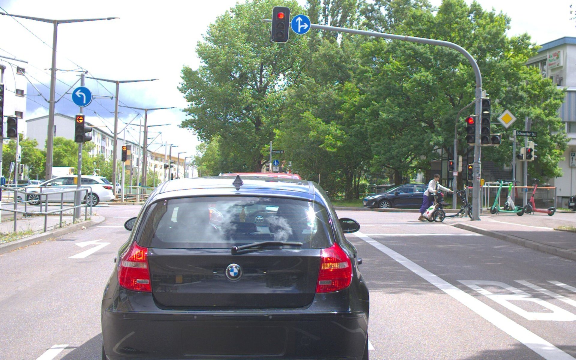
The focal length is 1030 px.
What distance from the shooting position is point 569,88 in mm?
63418

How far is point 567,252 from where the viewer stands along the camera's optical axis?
61.1 ft

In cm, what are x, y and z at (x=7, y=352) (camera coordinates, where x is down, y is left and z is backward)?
(141, 225, -828)

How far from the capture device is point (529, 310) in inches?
441

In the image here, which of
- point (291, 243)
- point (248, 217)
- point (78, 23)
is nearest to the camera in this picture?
point (291, 243)

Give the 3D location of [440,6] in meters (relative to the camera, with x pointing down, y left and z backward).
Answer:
(-12.17, -11.09, -74.02)

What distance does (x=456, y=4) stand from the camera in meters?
60.1

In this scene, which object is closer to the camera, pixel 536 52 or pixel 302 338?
pixel 302 338

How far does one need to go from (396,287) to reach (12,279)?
16.7 feet

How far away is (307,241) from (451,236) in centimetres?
1683

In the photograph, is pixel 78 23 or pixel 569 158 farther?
pixel 569 158

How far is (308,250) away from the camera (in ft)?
20.3

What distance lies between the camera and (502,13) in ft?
204

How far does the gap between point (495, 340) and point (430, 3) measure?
63107 mm

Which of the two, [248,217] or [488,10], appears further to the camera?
[488,10]

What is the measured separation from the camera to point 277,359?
6.00 metres

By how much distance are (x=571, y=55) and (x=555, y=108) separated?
696 centimetres

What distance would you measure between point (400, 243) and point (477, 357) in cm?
1354

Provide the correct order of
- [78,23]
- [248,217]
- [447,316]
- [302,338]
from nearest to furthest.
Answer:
[302,338]
[248,217]
[447,316]
[78,23]

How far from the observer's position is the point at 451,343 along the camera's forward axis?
9.03 metres

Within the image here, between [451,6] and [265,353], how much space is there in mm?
69315

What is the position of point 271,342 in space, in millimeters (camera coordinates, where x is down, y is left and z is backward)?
(962, 82, -5997)

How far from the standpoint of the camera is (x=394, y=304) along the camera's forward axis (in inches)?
455
